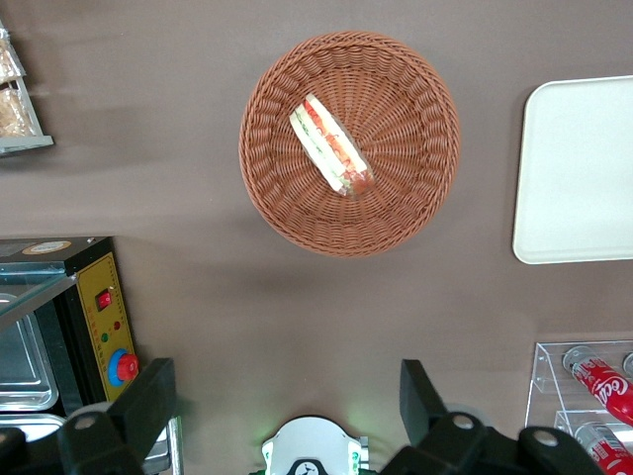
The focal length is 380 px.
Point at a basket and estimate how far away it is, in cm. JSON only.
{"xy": [287, 208], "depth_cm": 56.8}
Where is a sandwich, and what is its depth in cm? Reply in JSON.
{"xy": [331, 146], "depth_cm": 46.4}
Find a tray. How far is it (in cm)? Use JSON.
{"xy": [579, 169], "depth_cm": 55.9}
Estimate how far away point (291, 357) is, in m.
0.68
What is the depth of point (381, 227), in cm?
57.0
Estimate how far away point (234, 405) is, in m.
0.71
